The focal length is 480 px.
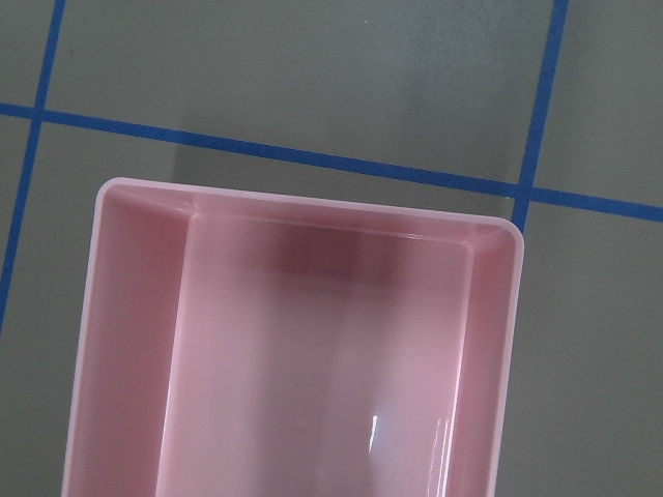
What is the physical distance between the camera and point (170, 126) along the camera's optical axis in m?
0.392

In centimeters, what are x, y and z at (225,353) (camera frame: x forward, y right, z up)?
(37.8, -8.5, -8.4)

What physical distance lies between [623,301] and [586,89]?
15.4 cm

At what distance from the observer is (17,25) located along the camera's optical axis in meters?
0.416

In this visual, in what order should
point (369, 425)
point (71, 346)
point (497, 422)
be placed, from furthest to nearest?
point (71, 346)
point (369, 425)
point (497, 422)

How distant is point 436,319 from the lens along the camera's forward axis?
35.4 centimetres

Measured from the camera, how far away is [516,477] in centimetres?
34.6

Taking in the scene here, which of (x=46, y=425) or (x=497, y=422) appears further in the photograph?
(x=46, y=425)

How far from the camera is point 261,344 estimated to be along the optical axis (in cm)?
37.4

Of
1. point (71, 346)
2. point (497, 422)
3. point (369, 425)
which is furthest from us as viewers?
point (71, 346)

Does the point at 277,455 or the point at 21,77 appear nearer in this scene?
the point at 277,455

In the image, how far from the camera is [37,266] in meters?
0.410

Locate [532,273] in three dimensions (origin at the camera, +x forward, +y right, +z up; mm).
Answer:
(347, 145, -19)

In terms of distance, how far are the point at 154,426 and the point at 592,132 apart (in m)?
0.394

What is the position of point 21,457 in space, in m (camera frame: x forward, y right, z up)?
(0.410, -0.268, -0.181)

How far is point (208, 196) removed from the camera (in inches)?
11.38

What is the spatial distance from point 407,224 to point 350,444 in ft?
0.589

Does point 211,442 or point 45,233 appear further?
point 45,233

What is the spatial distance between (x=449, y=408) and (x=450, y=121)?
0.213 meters

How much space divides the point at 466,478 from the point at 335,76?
0.988 feet

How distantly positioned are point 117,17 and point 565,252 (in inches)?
15.89

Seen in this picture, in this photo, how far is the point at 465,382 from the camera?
0.342 meters

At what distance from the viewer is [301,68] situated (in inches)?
14.79
